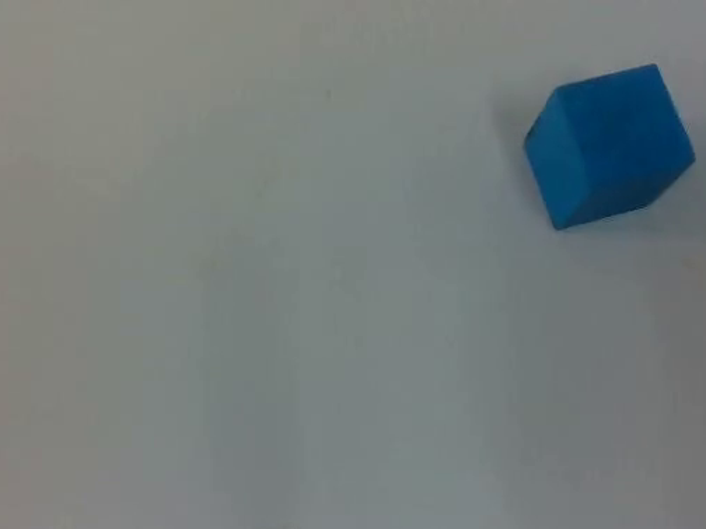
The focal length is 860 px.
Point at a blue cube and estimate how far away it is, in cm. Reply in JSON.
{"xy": [611, 146], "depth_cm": 37.3}
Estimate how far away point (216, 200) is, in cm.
40.9
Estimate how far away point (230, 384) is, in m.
0.38
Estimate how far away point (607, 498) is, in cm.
38.0
